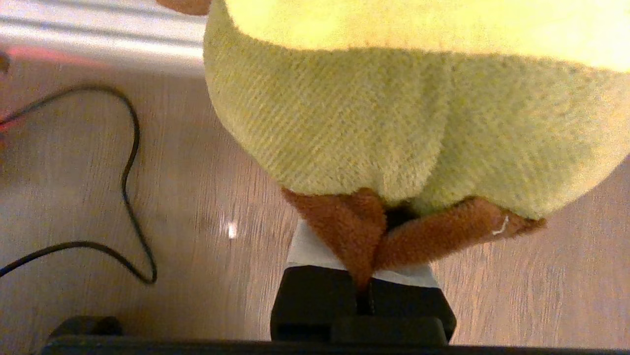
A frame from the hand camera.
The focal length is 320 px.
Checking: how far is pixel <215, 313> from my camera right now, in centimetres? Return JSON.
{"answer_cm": 57}
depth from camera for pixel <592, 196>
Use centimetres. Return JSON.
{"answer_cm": 62}
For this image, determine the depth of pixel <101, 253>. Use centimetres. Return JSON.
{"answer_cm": 56}
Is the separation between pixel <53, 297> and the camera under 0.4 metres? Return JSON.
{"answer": false}
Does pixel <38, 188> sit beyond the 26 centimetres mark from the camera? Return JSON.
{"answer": true}
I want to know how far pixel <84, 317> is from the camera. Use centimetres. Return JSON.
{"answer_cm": 53}
